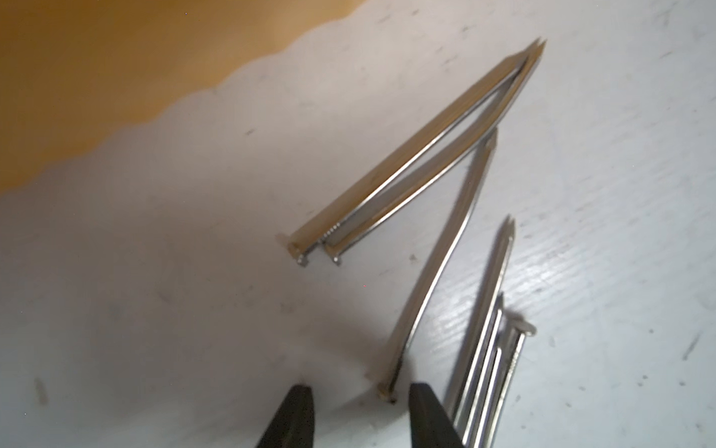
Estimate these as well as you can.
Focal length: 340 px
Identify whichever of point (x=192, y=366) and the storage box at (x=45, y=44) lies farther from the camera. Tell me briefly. Point (x=192, y=366), I'd say.
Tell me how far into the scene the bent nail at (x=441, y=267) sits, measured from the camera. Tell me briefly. Maybe 3.7 inches.
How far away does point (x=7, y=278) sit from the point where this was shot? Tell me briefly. It's 3.5 inches away.
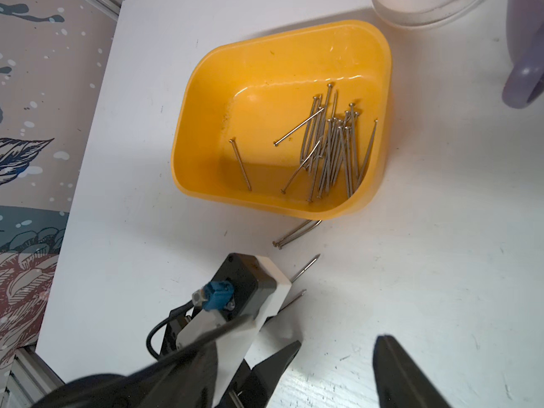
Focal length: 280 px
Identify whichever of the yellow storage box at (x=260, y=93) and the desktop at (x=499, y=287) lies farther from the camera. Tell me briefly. The yellow storage box, I'd say.
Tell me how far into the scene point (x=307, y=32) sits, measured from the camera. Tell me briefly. Maybe 10.0 inches.
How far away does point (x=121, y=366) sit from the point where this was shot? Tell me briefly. It's 17.3 inches away.
